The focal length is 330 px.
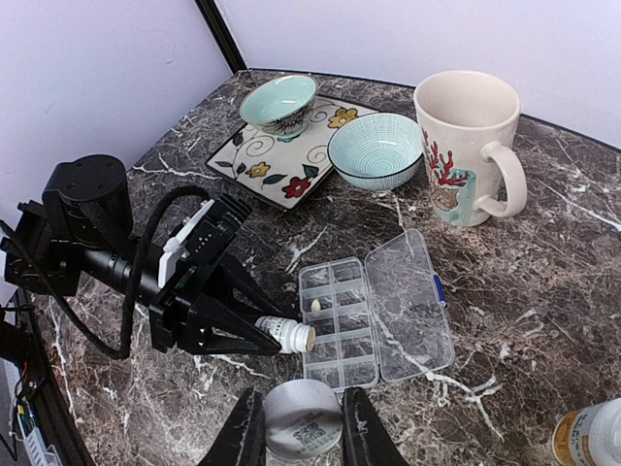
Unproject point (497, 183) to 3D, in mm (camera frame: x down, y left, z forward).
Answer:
(-46, -179, 266)

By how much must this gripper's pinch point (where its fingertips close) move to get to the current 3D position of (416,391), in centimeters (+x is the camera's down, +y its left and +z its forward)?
(8.2, -9.8, 15.7)

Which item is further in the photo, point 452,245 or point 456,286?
point 452,245

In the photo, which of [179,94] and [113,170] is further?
[179,94]

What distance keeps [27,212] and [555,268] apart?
509mm

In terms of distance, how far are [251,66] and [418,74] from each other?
0.451m

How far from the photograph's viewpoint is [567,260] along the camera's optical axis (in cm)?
26.0

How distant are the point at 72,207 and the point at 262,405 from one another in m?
0.209

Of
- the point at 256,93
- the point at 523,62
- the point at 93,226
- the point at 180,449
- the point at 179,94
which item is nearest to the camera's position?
the point at 93,226

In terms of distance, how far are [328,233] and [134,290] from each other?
0.716ft

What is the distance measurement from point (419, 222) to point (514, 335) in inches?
6.14

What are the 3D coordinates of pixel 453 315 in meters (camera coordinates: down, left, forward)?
(0.074, -0.140, 0.278)

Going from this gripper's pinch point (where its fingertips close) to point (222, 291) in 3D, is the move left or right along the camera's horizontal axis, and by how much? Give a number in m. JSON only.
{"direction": "left", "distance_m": 0.071}

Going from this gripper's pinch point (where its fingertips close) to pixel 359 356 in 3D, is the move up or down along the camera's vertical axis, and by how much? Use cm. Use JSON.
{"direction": "down", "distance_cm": 5.9}

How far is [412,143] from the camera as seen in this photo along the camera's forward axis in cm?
35.9

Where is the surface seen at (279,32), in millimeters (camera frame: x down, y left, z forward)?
(-418, 44, 606)

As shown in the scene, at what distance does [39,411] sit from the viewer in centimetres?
34.7

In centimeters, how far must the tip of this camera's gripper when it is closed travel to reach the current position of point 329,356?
20.9

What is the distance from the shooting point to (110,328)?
0.397 meters

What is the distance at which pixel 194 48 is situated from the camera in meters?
0.682

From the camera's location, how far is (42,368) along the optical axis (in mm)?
383

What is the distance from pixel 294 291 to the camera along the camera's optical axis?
1.134ft

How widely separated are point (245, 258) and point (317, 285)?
0.102 meters

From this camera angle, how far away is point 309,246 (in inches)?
14.73

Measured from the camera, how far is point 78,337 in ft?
1.336

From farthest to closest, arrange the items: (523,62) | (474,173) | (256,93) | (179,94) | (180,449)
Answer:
(179,94) → (256,93) → (523,62) → (180,449) → (474,173)

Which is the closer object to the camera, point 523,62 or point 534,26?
point 534,26
